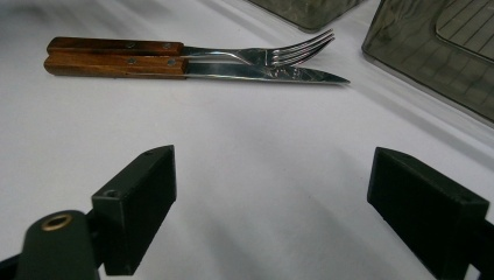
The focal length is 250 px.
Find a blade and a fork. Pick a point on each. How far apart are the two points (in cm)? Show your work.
Blade: at (225, 71), depth: about 16.8 cm
Fork: at (289, 55), depth: about 17.7 cm
Offset across the image: about 4.6 cm
Depth offset = 17.7 - 16.8 = 0.9 cm
Total distance = sqrt(offset across the image^2 + depth offset^2) = sqrt(4.6^2 + 0.9^2) = 4.7 cm
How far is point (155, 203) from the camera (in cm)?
7.3
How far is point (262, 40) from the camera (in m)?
0.194
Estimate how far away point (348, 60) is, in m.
0.179
